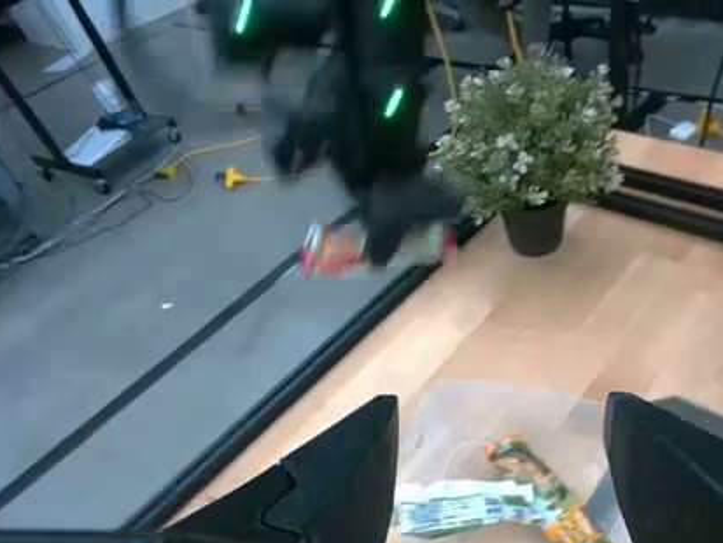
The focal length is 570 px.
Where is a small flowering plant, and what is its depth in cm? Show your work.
Location: (527, 148)
Edge pixels: (440, 149), (613, 111)
Apparent size = √((613 − 440)² + (149 − 111)²) = 177 px
Physical size ≈ 18.3 cm
Distance from the camera = focal length × physical size ÷ apparent size = 570 × 18.3 ÷ 177 = 58.9 cm
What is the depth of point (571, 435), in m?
0.515
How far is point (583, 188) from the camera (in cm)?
57.5
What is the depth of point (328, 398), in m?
0.595
